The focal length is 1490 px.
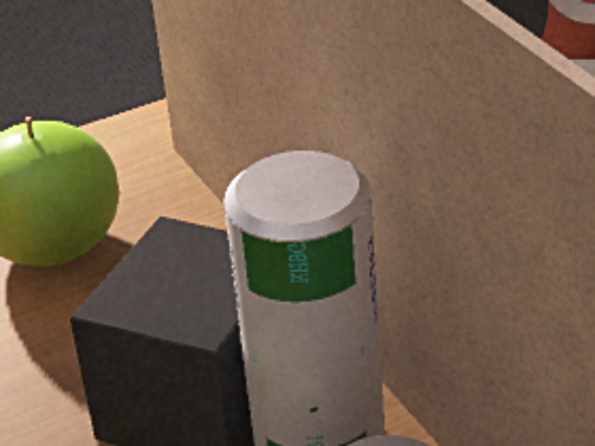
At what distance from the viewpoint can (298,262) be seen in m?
0.533

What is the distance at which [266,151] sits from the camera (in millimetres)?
684

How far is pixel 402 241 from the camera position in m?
0.582

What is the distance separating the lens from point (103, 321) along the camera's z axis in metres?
0.598

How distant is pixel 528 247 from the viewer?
1.611 ft

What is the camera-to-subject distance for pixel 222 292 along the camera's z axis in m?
0.606
